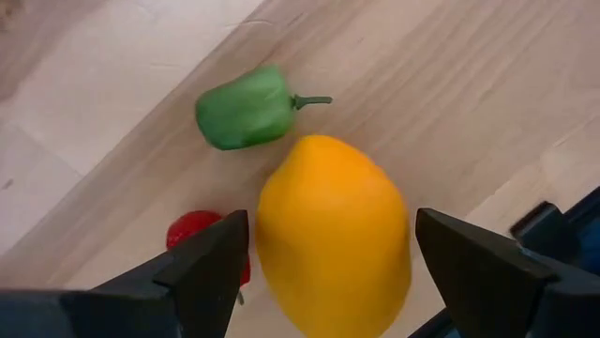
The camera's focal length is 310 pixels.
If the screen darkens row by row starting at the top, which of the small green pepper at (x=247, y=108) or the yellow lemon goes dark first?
The small green pepper
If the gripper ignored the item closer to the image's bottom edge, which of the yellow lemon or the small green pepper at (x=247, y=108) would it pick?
The small green pepper
